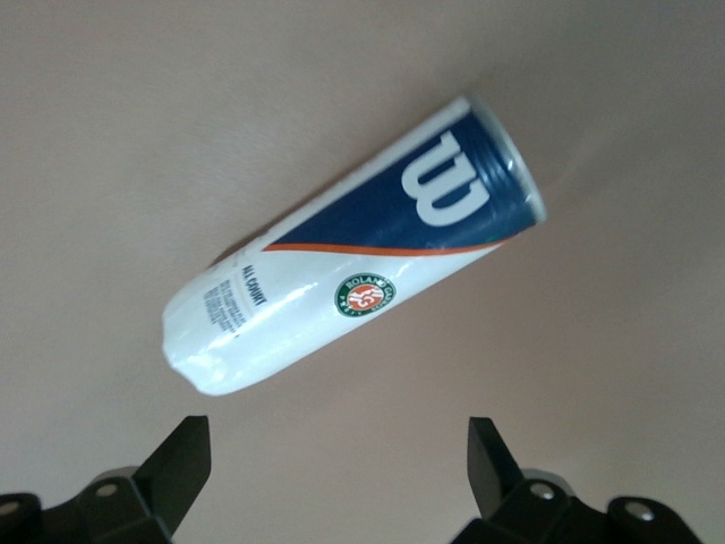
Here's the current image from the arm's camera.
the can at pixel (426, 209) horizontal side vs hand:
right
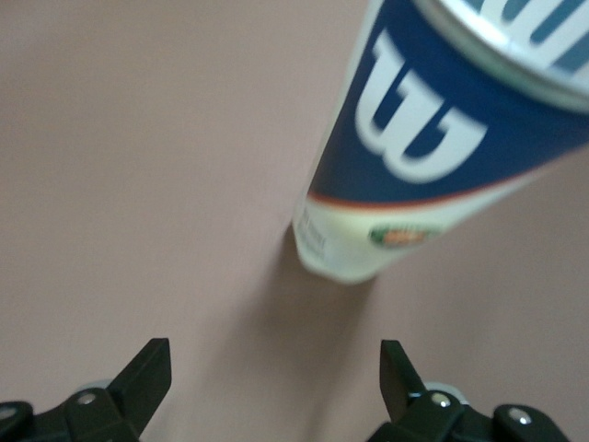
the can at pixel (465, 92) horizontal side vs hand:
right
